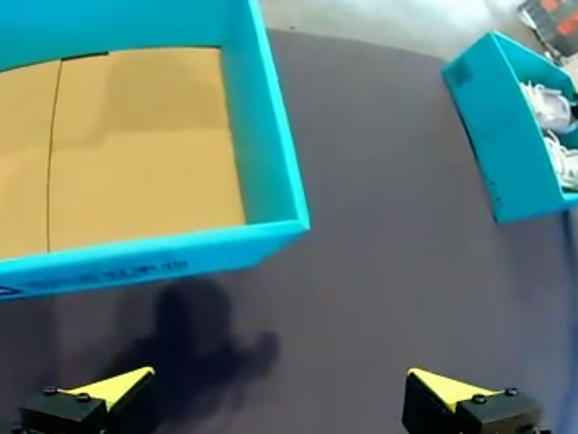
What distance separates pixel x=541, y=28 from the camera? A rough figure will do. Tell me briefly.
About 2931 millimetres from the camera.
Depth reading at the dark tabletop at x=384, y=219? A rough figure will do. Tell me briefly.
425 millimetres, roughly.
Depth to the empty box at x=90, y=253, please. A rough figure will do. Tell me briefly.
180 millimetres, roughly.
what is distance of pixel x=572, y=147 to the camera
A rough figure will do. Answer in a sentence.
I'd say 611 millimetres.
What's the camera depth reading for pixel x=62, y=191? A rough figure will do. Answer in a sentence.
That's 304 millimetres.
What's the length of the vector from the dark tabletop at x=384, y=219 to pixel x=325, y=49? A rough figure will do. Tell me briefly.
About 271 millimetres apart.
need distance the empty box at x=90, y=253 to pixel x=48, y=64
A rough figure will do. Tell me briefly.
Approximately 324 millimetres.
